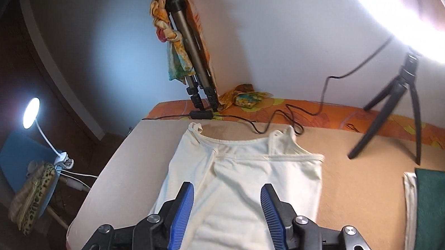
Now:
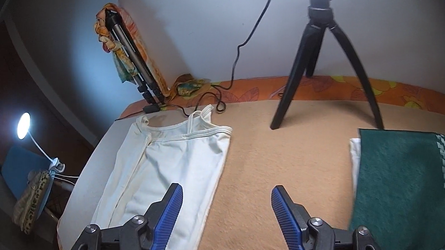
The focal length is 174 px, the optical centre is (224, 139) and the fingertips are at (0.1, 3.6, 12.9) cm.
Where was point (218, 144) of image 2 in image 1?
[315, 171]
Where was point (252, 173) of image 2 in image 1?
[343, 200]
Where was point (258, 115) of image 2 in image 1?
[336, 144]
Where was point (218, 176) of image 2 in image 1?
[318, 202]
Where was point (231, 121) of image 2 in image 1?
[312, 147]
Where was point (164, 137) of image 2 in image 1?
[234, 153]
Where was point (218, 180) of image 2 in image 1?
[318, 206]
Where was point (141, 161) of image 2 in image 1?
[207, 178]
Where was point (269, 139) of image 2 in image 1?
[350, 168]
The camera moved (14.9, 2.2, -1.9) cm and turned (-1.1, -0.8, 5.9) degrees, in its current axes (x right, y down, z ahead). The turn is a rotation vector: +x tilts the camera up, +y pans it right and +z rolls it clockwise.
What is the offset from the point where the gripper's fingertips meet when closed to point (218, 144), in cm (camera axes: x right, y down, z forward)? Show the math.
Match in image 1: (315, 171)
Lens distortion: too large to triangulate
Depth ≈ 25.3 cm
Right of the camera = (x - centre x) * depth / focal length = (218 - 224) * 25.3 / 174 = -0.9 cm
Down from the camera = (y - centre y) * depth / focal length = (144 - 139) * 25.3 / 174 = 0.7 cm
Offset = (right, down, depth) - fingertips = (-0.9, 0.7, 25.3) - (0.1, 3.6, 12.9) = (-1.0, -2.9, 12.4) cm
Between the fingers? no
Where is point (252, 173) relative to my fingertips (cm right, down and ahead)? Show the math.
Match in image 1: (343, 200)
Lens distortion: too large to triangulate
Depth ≈ 21.5 cm
Right of the camera ≈ 3.5 cm
Down from the camera ≈ 4.4 cm
Offset = (right, down, depth) - fingertips = (3.5, 4.4, 21.5) - (0.1, 3.6, 12.9) = (3.4, 0.8, 8.6) cm
Between the fingers? no
